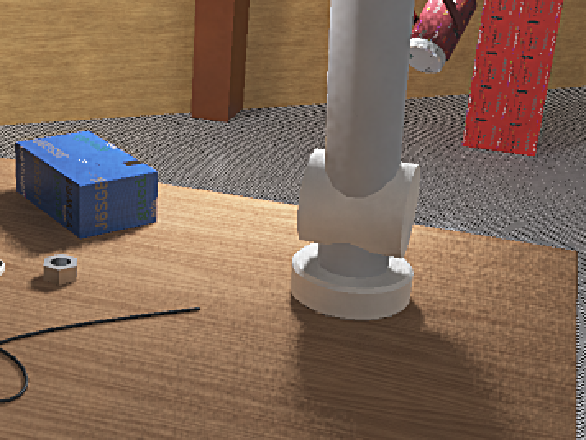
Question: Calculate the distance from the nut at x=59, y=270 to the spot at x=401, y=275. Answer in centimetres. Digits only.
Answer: 33.3

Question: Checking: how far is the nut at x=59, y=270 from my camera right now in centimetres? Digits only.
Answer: 100.7

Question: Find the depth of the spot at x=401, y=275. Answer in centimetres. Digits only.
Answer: 101.6

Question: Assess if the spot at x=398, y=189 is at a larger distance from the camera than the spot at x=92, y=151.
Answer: nope

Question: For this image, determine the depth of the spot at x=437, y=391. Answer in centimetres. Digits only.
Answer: 88.9

